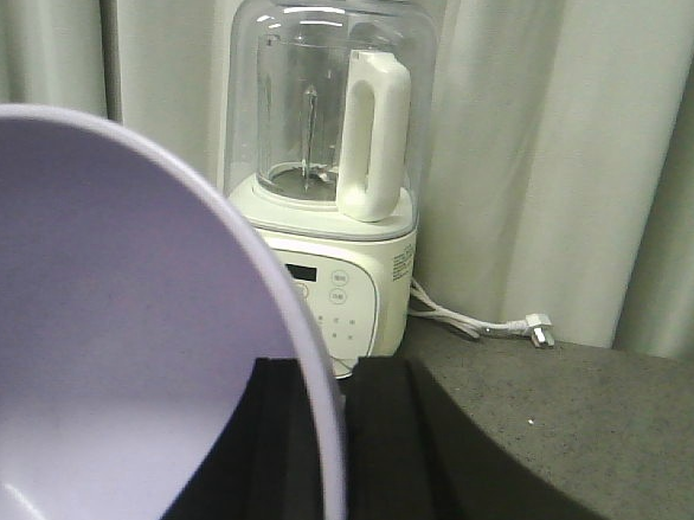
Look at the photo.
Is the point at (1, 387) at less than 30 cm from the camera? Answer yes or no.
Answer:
Yes.
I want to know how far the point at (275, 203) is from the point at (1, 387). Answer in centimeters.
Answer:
Approximately 41 cm.
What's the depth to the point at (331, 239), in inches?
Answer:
Approximately 21 in.
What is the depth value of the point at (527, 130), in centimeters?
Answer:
Approximately 66 cm.
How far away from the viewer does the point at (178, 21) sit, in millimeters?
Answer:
Approximately 665 mm.
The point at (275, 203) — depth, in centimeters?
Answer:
Approximately 56 cm.
